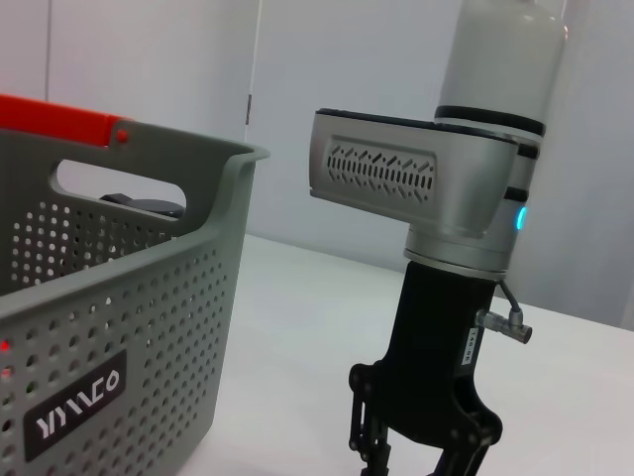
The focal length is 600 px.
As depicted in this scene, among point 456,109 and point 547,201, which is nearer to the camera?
point 456,109

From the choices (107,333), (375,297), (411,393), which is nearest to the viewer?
(107,333)

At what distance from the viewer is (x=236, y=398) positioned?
46.3 centimetres

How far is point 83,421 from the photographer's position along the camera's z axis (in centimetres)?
24.6

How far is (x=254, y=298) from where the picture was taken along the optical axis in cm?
67.2

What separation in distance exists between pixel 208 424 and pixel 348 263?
493 mm

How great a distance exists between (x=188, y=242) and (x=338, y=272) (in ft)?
1.759

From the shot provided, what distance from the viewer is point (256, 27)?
86.4 centimetres

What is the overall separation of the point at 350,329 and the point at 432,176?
0.391m

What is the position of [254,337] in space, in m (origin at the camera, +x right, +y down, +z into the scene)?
(-0.054, 0.091, 0.574)

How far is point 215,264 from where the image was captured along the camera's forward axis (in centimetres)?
33.8

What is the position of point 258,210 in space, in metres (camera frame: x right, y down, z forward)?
(-0.081, -0.048, 0.925)

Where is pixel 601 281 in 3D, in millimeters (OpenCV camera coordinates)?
(405, 54, 848)

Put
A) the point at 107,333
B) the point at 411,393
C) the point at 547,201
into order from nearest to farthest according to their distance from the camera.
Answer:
the point at 107,333 < the point at 411,393 < the point at 547,201

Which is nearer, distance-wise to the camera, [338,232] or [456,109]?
[456,109]

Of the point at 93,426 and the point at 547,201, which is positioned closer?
the point at 93,426

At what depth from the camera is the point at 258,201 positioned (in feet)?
3.026

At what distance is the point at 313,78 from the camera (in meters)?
0.863

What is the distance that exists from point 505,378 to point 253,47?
57.0 centimetres

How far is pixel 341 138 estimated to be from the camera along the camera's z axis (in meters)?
0.282

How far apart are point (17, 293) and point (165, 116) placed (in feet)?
1.742

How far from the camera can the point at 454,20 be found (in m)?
0.806

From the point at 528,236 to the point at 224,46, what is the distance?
1.612ft
